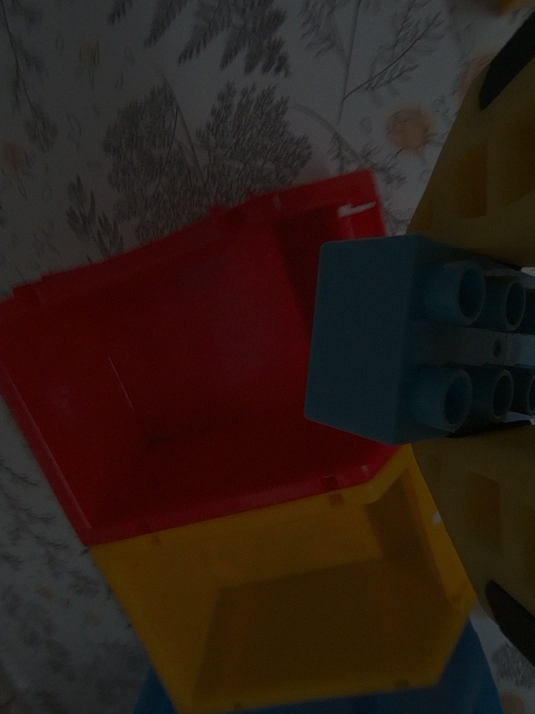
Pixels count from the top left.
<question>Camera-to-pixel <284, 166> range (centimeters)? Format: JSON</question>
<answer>{"value_cm": 21.9}</answer>
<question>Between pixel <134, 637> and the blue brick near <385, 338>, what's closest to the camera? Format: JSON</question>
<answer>{"value": "blue brick near <385, 338>"}</answer>
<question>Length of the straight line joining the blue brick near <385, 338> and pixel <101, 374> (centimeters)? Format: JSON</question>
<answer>{"value_cm": 21.1}</answer>
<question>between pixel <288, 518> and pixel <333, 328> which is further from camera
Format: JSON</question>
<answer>{"value": "pixel <288, 518>"}</answer>
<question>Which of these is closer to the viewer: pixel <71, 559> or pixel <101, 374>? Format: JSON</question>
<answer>{"value": "pixel <101, 374>"}</answer>
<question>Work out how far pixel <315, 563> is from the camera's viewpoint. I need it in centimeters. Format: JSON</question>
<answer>{"value_cm": 28.8}</answer>
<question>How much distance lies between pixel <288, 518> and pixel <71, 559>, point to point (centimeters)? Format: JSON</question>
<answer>{"value_cm": 21.0}</answer>
